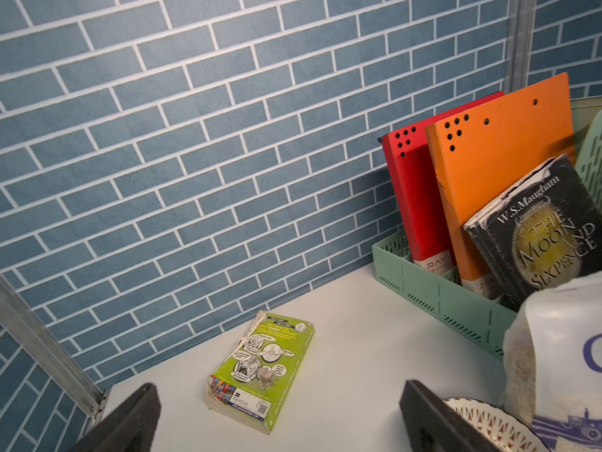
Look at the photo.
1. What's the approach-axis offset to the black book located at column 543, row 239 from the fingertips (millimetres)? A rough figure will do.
about 230 millimeters
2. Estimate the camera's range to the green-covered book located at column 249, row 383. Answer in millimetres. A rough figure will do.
about 406 millimeters
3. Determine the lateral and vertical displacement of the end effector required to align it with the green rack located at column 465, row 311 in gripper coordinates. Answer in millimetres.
right by 285 millimeters, down by 176 millimeters
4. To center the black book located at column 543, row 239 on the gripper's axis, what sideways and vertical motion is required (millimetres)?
right by 339 millimeters, down by 55 millimeters
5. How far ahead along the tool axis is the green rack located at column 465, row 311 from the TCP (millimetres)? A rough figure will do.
about 239 millimeters
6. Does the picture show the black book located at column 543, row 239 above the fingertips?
yep
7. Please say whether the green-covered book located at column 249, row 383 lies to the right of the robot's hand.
nope
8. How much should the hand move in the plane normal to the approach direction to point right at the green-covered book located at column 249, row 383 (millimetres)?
left by 49 millimeters, down by 284 millimeters
